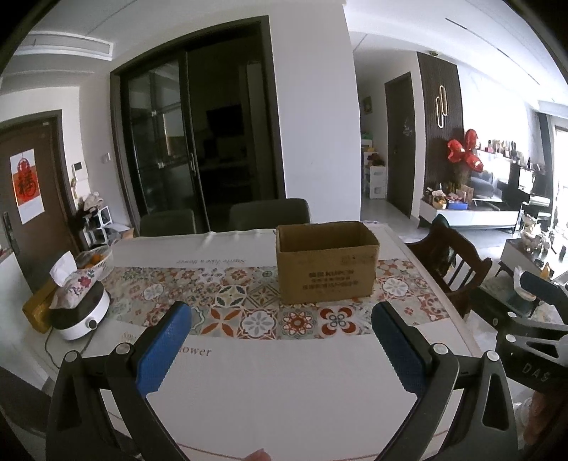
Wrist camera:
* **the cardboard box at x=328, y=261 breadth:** 8.8 inches
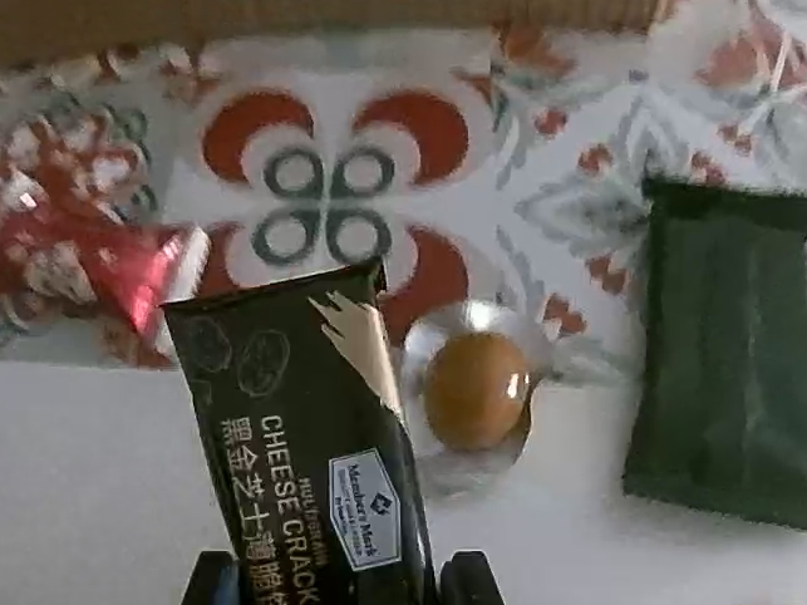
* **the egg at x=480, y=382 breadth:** 0.9 inches
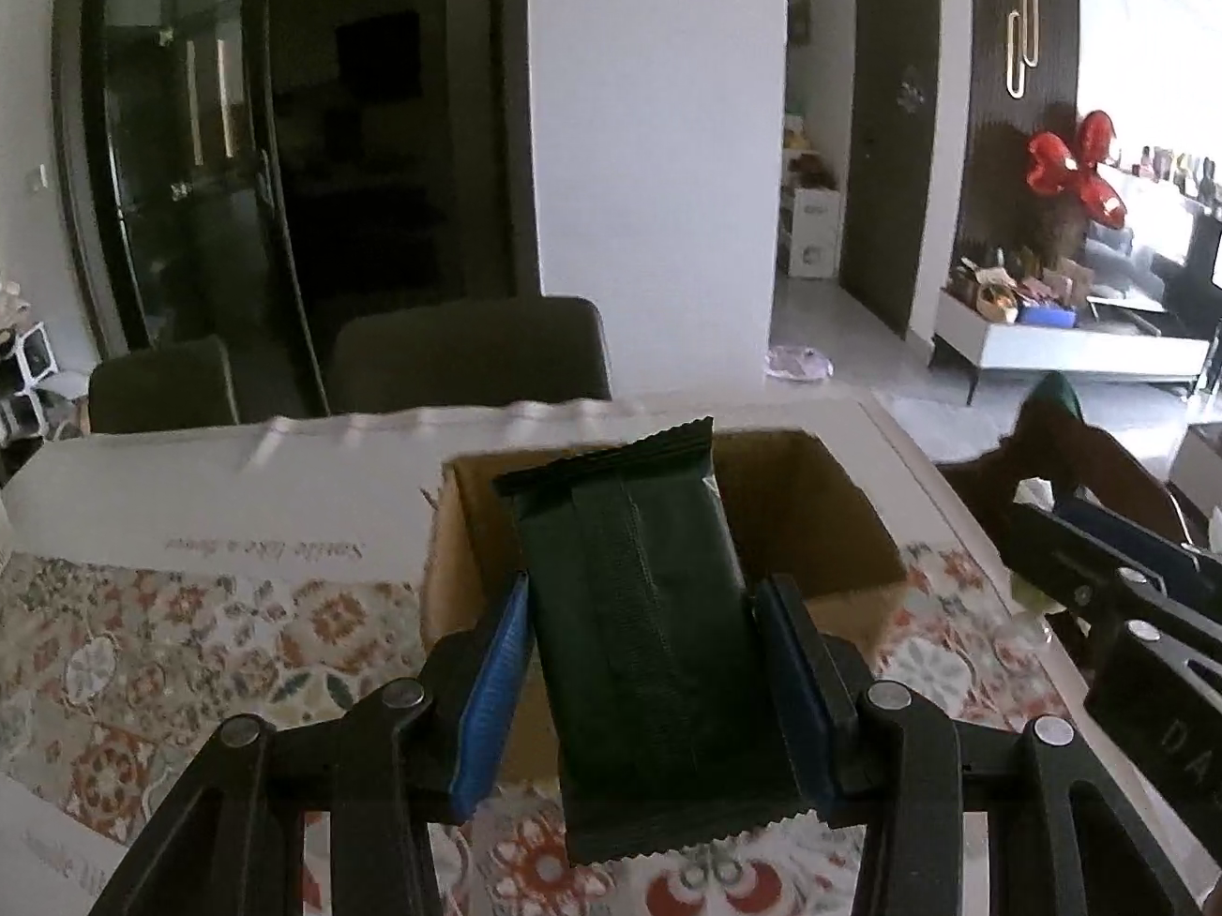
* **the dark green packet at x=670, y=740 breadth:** 1.7 inches
